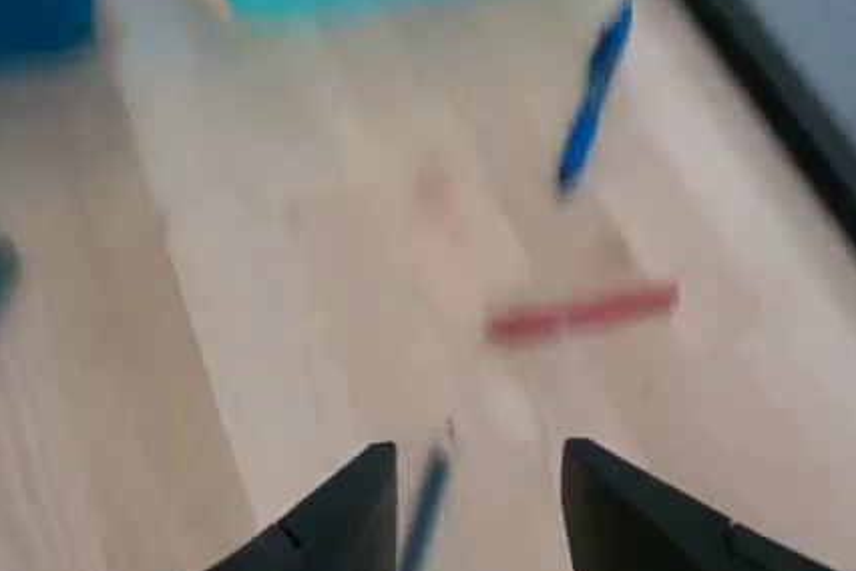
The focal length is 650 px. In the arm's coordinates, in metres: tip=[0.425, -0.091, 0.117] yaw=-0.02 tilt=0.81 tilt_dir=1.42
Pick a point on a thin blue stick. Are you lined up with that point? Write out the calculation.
Thin blue stick: pixel (418, 535)
Going straight down, the gripper lands at: (395, 564)
Error right in the image ≈ 0.008 m
Error up in the image ≈ 0.010 m
Image right, in the arm's axes = (cos(yaw), sin(yaw)) = (cos(-0.02), sin(-0.02)) = (1.000, -0.020)
Image up, in the arm's axes = (-sin(yaw), cos(yaw)) = (0.020, 1.000)
Move = error right * image right + error up * image up = 0.008 * (1.000, -0.020) + 0.010 * (0.020, 1.000) = (0.008, 0.010) m
Target = tip + move = (0.425, -0.091) + (0.008, 0.010) = (0.433, -0.081) m
Length of the move = sqrt(0.008^2 + 0.010^2) = 0.013 m
Lined up (within 0.02 m)? 0.013 < 0.02, so yes
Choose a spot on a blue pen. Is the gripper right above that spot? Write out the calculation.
Blue pen: pixel (593, 91)
Going straight down, the gripper lands at: (395, 564)
Error right in the image ≈ 0.095 m
Error up in the image ≈ 0.225 m
Image right, in the arm's axes = (cos(yaw), sin(yaw)) = (cos(-0.02), sin(-0.02)) = (1.000, -0.020)
Image up, in the arm's axes = (-sin(yaw), cos(yaw)) = (0.020, 1.000)
Move = error right * image right + error up * image up = 0.095 * (1.000, -0.020) + 0.225 * (0.020, 1.000) = (0.100, 0.223) m
Target = tip + move = (0.425, -0.091) + (0.100, 0.223) = (0.525, 0.132) m
Length of the move = sqrt(0.100^2 + 0.223^2) = 0.244 m
Lined up (within 0.02 m)? 0.244 >= 0.02, so no
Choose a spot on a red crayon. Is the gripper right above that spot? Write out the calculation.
Red crayon: pixel (583, 314)
Going straight down, the gripper lands at: (395, 564)
Error right in the image ≈ 0.078 m
Error up in the image ≈ 0.103 m
Image right, in the arm's axes = (cos(yaw), sin(yaw)) = (cos(-0.02), sin(-0.02)) = (1.000, -0.020)
Image up, in the arm's axes = (-sin(yaw), cos(yaw)) = (0.020, 1.000)
Move = error right * image right + error up * image up = 0.078 * (1.000, -0.020) + 0.103 * (0.020, 1.000) = (0.080, 0.101) m
Target = tip + move = (0.425, -0.091) + (0.080, 0.101) = (0.505, 0.010) m
Length of the move = sqrt(0.080^2 + 0.101^2) = 0.129 m
Lined up (within 0.02 m)? 0.129 >= 0.02, so no
